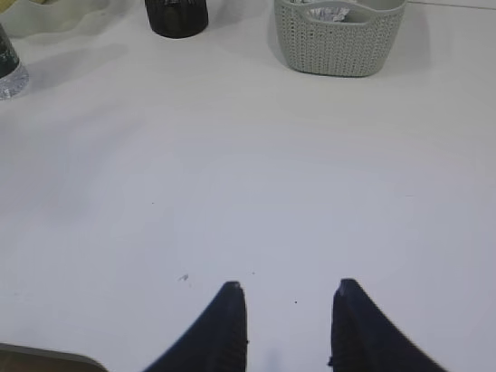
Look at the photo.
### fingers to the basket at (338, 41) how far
429 millimeters

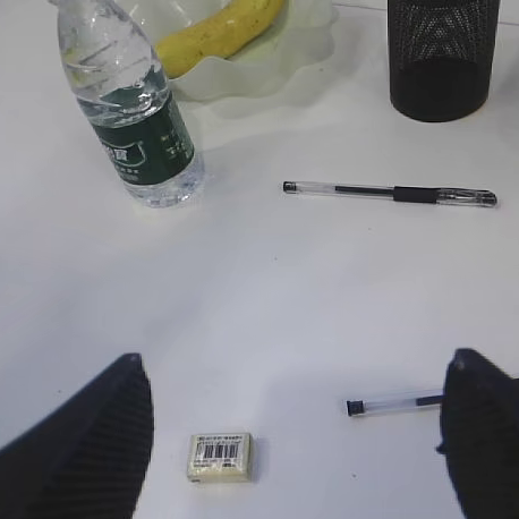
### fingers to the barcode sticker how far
189 millimeters

